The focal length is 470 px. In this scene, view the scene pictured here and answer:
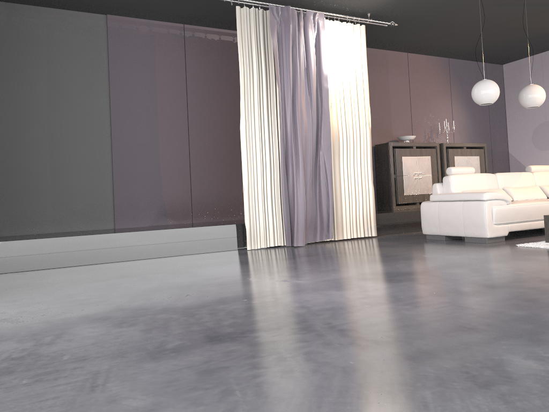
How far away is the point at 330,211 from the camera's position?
577cm

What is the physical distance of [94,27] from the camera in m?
5.94

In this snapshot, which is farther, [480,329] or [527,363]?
[480,329]

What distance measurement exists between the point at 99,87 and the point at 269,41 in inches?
86.4

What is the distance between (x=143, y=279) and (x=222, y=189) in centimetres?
297

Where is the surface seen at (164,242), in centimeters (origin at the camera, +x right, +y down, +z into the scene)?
(-120, 65, 516)

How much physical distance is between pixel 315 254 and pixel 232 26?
3.59 meters

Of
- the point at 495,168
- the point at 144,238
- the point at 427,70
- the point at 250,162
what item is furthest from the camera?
the point at 495,168

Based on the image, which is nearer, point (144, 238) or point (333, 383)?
point (333, 383)

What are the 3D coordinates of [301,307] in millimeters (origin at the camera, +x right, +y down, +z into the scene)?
(142, 651, 2482)

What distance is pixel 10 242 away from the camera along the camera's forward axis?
450 cm

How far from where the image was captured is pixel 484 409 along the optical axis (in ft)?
4.04

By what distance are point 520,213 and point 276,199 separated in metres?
2.68

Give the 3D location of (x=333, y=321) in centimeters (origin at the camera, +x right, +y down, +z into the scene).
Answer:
(27, 63, 217)

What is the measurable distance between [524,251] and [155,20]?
5.11 meters

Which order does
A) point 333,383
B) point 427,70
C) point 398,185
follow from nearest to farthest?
1. point 333,383
2. point 398,185
3. point 427,70

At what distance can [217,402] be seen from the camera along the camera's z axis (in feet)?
4.44

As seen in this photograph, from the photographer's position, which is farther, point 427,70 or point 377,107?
point 427,70

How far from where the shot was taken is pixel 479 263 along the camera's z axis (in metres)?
3.64

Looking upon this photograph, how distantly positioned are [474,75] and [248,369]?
8.80 meters

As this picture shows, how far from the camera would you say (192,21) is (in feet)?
20.9

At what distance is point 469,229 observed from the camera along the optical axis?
5085mm

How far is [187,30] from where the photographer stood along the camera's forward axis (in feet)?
21.2
